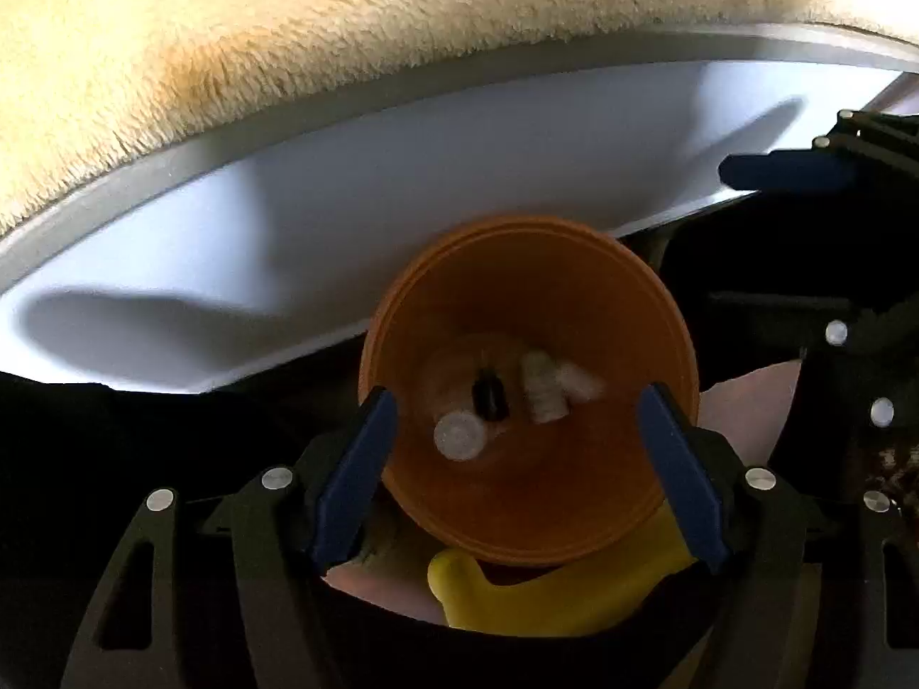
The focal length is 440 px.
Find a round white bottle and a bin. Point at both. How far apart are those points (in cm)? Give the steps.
Round white bottle: at (458, 436), depth ≈ 44.8 cm
Bin: at (529, 392), depth ≈ 48.4 cm
Offset across the image ≈ 8.7 cm
Depth offset = 48.4 - 44.8 = 3.6 cm
Distance = sqrt(offset across the image^2 + depth offset^2) = sqrt(8.7^2 + 3.6^2) = 9.4 cm
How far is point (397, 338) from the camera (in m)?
0.31
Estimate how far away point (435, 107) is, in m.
0.17
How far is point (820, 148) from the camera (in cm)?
13.7
